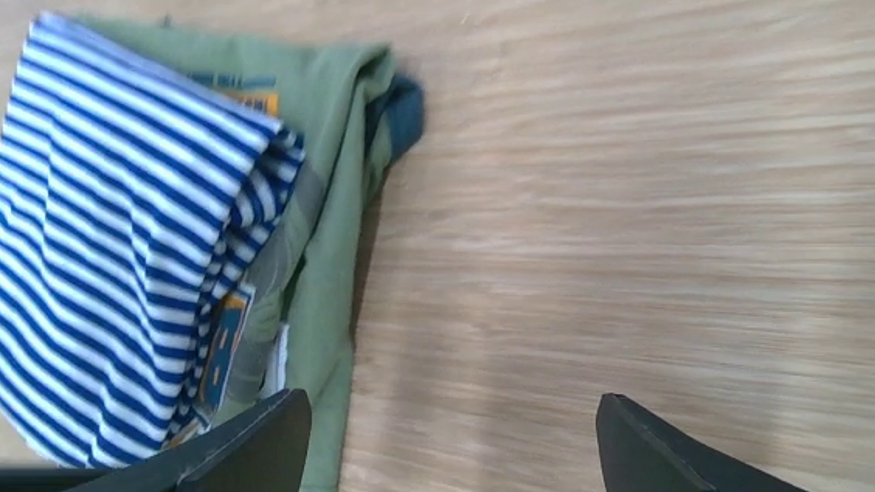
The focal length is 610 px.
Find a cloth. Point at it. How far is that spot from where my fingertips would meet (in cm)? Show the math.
Where the fingertips would meet: pixel (448, 411), depth ≈ 14.9 cm
Cloth: pixel (141, 187), depth ≈ 23.2 cm
Ahead = object depth - fingertip depth = 23.2 - 14.9 = 8.3 cm
Right of the fingertips ≈ -12.0 cm
Down from the fingertips ≈ -7.6 cm
Distance = sqrt(ahead^2 + right^2 + down^2) = sqrt(8.3^2 + (-12.0)^2 + (-7.6)^2) = 16.5 cm
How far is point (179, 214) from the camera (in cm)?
22.5
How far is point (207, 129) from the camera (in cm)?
22.7
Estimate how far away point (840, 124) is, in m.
0.176
